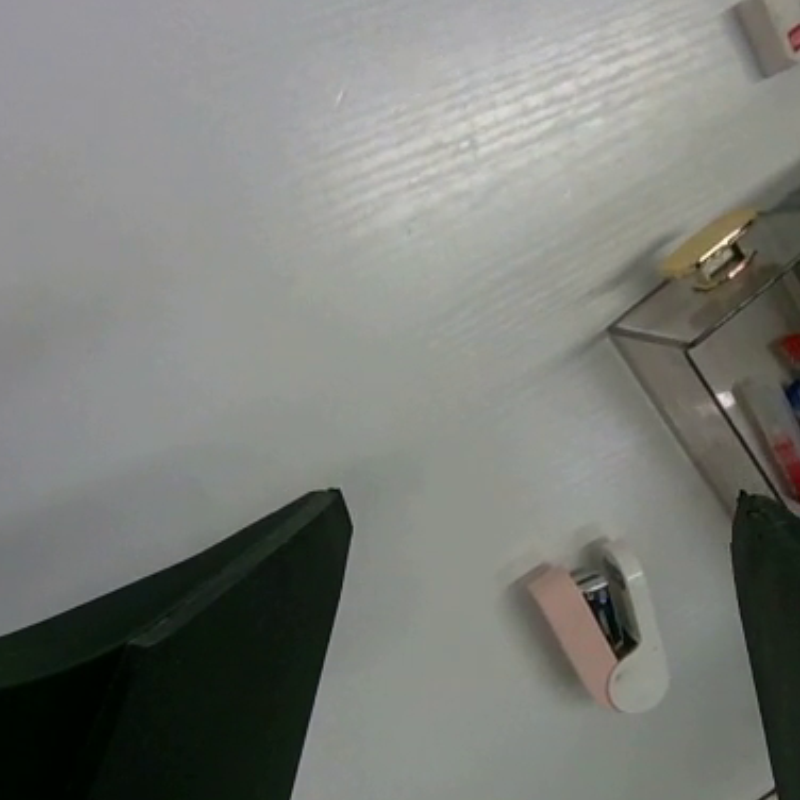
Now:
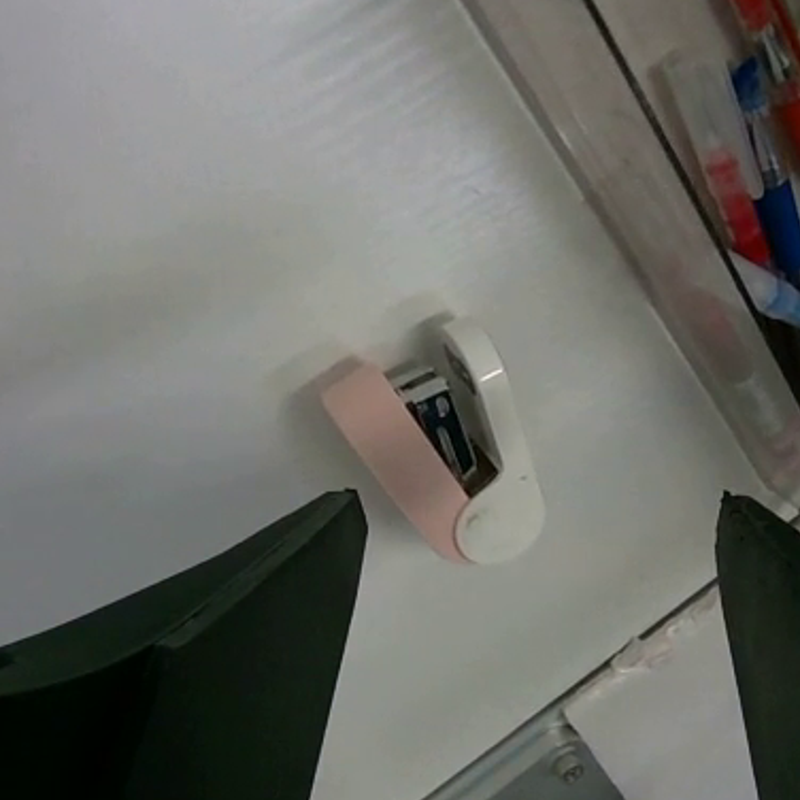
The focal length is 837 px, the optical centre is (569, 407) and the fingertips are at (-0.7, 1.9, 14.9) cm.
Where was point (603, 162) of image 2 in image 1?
[703, 442]
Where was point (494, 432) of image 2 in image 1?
[636, 616]
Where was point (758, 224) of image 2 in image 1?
out of view
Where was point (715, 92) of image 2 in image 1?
[775, 400]
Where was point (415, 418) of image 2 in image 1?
[587, 602]
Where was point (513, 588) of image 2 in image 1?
[650, 743]
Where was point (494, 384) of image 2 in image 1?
[637, 582]
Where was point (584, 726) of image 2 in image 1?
out of view
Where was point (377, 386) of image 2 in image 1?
[564, 580]
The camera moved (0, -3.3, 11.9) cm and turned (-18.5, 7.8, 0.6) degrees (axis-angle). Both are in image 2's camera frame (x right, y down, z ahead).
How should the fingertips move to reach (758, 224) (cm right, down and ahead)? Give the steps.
In image 1: out of view, so can't triangulate
Estimated depth ≈ 24.4 cm
Right of the camera = (x - centre x) * depth / focal length = (758 - 569) * 24.4 / 837 = 5.5 cm
Down from the camera = (y - centre y) * depth / focal length = (224 - 407) * 24.4 / 837 = -5.3 cm
Offset = (right, down, depth) - fingertips = (5.5, -5.3, 24.4) - (-0.7, 1.9, 14.9) = (6.2, -7.2, 9.5) cm
Would the fingertips close on that exact spot? no
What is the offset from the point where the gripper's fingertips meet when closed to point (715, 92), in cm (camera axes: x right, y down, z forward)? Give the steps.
In image 1: (775, 400)
Lens distortion: small
Without the rotation = (775, 400) rotated by (18.5, -7.8, -0.6) degrees = (663, 121)
Shift in x = 663 - 715 = -52 px
Pixels from centre = 663 - 569 = 94 px
Depth = (focal length * move right - pixels from centre * move ahead) / shift = (837 * 0 - 94 * 11.9) / (-52) = (0 - 1118.6) / (-52) = -1118.6 / (-52) = 21.5 cm
Right of the camera = (x - centre x) * depth / focal length = (715 - 569) * 21.5 / 837 = 3.8 cm
Down from the camera = (y - centre y) * depth / focal length = (92 - 407) * 21.5 / 837 = -8.1 cm
Offset = (right, down, depth) - fingertips = (3.8, -8.1, 21.5) - (-0.7, 1.9, 14.9) = (4.5, -10.0, 6.6) cm
Would the fingertips close on that exact spot? no
